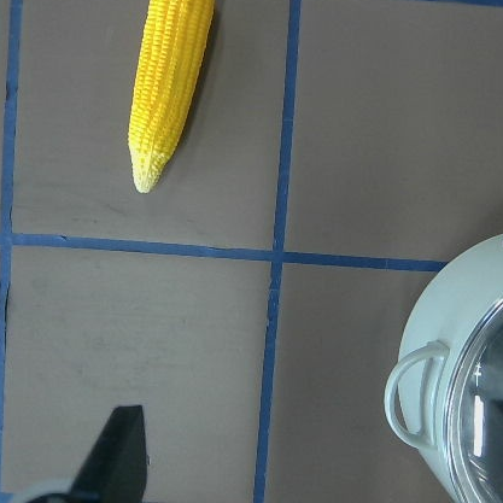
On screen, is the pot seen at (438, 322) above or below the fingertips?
Above.
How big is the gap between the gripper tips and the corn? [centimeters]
34.5
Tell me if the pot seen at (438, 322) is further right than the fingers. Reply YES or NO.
YES.
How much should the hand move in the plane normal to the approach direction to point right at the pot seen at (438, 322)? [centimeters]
11.3 to the right / 4.8 down
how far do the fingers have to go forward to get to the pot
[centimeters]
24.7
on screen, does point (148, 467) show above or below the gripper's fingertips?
Below.
